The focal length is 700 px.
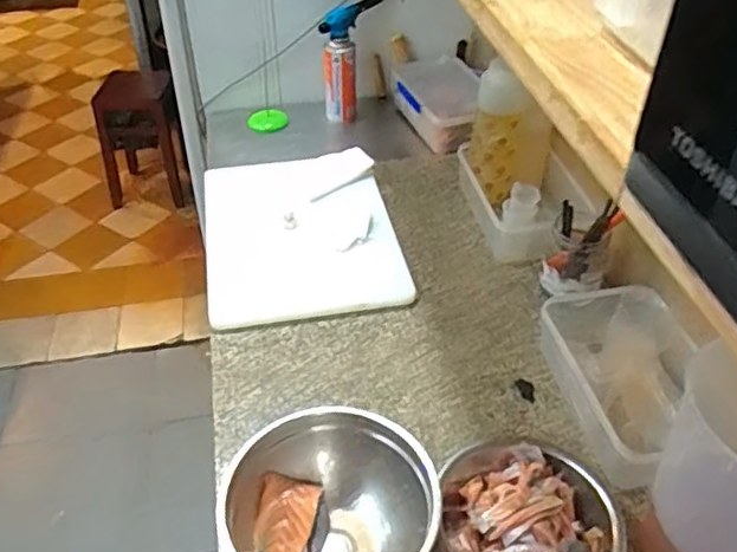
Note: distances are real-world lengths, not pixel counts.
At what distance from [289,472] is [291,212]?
20.57 inches

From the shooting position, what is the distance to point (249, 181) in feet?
4.17

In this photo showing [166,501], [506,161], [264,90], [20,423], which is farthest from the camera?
[20,423]

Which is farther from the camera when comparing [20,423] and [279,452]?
[20,423]

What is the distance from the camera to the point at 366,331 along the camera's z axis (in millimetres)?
1013

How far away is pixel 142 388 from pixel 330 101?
119.4cm

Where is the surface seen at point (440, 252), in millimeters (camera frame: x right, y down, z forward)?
(119, -39, 1149)

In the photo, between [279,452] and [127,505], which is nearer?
[279,452]

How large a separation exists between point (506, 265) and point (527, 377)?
9.81 inches

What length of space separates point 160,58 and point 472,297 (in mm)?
2120

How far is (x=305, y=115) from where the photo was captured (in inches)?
62.05

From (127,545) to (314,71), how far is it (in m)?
1.26

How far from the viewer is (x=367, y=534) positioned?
74.6cm

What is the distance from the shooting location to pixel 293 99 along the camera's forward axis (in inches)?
62.17

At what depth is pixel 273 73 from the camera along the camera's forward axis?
5.039 ft

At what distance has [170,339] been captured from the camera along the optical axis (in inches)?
92.32

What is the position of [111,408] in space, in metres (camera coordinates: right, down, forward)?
(-0.792, 0.408, 2.152)

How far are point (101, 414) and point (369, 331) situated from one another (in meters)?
1.44

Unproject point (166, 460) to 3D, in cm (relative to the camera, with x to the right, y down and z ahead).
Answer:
(-55.9, 51.0, 193.5)

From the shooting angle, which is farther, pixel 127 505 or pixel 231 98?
pixel 127 505

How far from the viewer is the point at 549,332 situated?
97.3 cm

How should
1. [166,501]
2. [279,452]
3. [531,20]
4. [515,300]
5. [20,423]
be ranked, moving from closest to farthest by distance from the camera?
[531,20]
[279,452]
[515,300]
[166,501]
[20,423]

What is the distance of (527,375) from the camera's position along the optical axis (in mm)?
947
